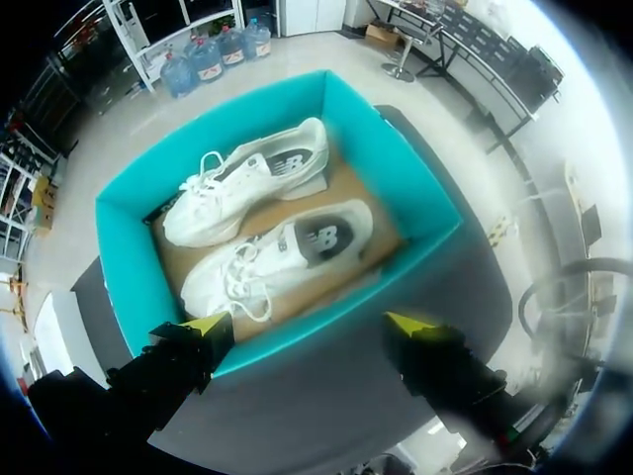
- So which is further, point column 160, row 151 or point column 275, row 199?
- Point column 275, row 199.
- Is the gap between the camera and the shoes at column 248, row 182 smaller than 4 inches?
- No.
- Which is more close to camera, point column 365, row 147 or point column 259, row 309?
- Point column 259, row 309.
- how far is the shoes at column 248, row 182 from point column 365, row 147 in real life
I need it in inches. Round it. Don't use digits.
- Seven inches.
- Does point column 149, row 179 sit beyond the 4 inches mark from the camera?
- Yes.
